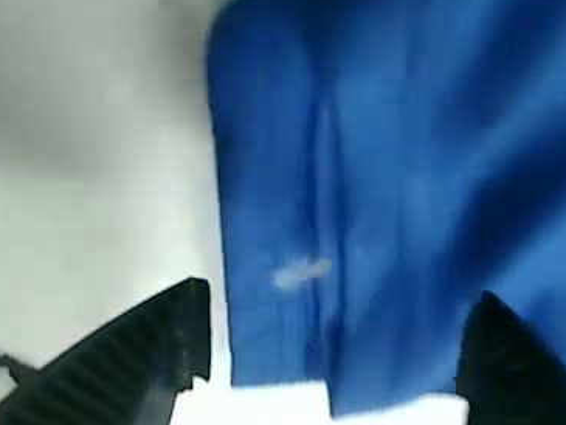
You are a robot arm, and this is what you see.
1. Give an estimate of the distance between the spot at pixel (93,286) and the spot at pixel (410,332). [inches]
2.9 inches
2. Depth to the spot at pixel (188,262), please. [inches]
6.1 inches
3. Quick one: depth of the spot at pixel (93,286) in inches?
6.3 inches
